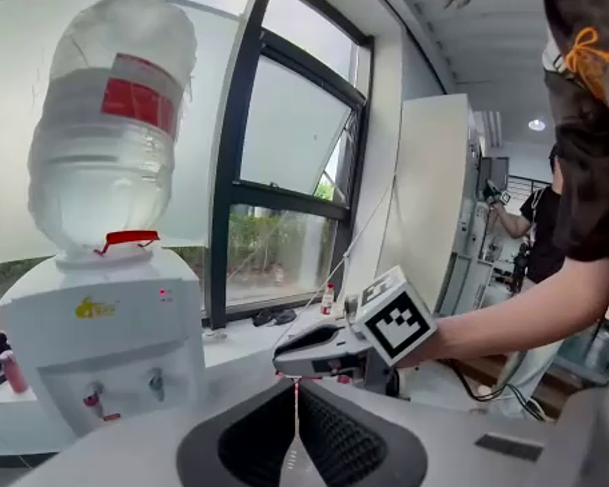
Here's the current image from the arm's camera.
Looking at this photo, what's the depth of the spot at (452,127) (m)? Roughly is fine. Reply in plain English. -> The distance from the camera to the spot at (452,127) is 0.98 m.
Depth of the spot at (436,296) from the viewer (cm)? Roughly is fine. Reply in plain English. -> The range from the camera to the spot at (436,296) is 103 cm.
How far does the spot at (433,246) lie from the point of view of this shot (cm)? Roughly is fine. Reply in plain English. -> In camera coordinates, the spot at (433,246) has a depth of 107 cm.
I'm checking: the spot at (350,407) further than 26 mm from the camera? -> yes
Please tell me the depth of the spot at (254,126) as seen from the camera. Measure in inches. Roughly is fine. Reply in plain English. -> From the lens, the spot at (254,126) is about 37 in away.
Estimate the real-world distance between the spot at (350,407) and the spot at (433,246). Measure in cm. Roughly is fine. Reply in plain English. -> Measured point to point, the spot at (350,407) and the spot at (433,246) are 124 cm apart.
